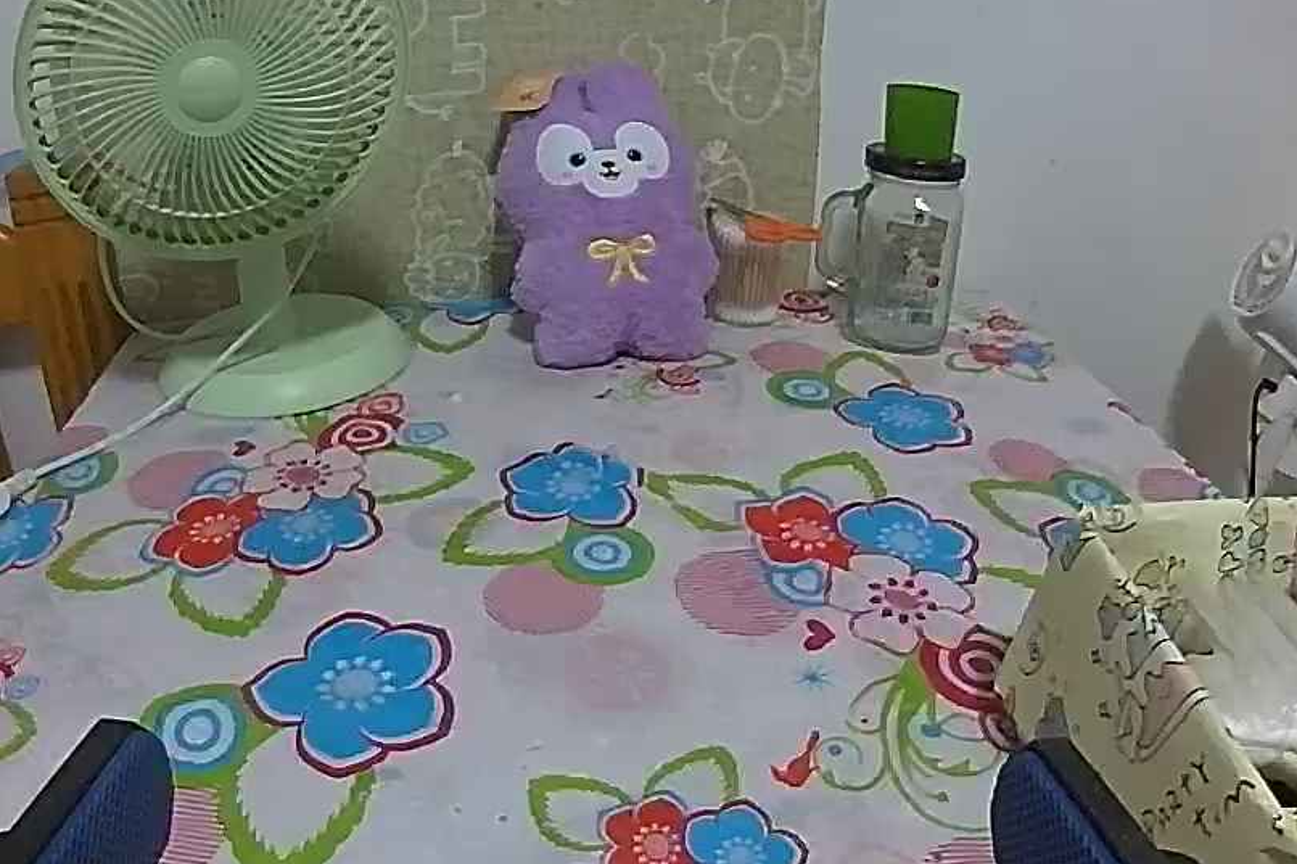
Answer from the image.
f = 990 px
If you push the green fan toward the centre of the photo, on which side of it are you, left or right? Left.
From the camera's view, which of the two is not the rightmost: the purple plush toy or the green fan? The green fan.
